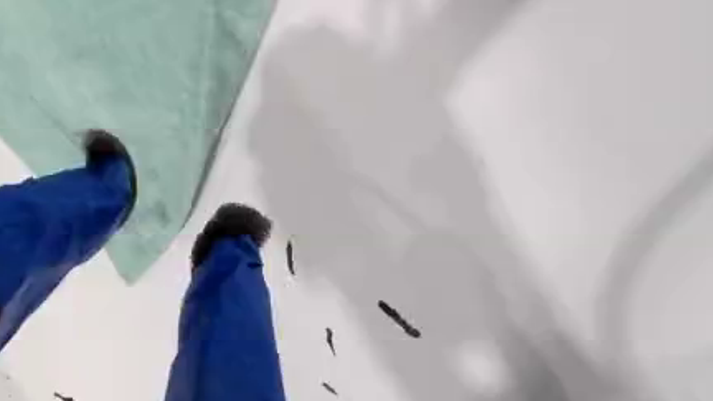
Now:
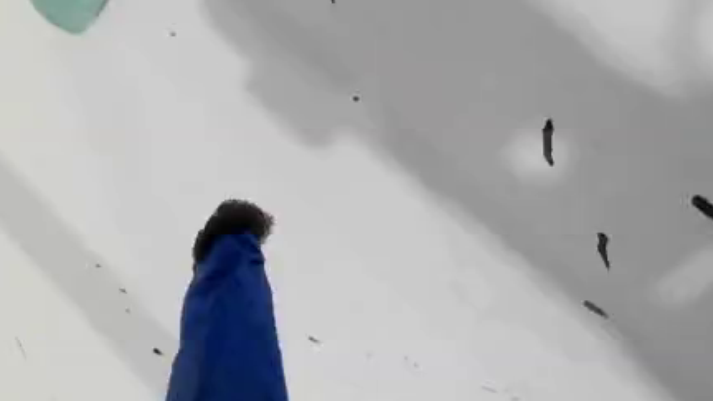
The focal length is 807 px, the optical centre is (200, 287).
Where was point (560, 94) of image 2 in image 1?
[295, 223]
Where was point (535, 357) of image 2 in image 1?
out of view
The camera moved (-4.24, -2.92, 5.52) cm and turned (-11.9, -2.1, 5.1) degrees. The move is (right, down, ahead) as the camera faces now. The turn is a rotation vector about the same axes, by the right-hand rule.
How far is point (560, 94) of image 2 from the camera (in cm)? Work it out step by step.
Same point in image 1: (295, 223)
Lens distortion: small
Corrected for the turn = (295, 223) rotated by (11.9, 2.1, -5.1) degrees = (316, 38)
Disparity in x = 316 - 560 = -244 px
Pixels from centre = 316 - 200 = 116 px
Depth = (focal length * move right - pixels from centre * move ahead) / disparity = (807 * (-4.24) - 116 * 5.52) / (-244) = (-3421.68 - 640.32) / (-244) = -4062 / (-244) = 16.6 cm
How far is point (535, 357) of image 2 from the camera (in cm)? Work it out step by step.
Same point in image 1: out of view, so can't triangulate
Depth ~ 20.0 cm
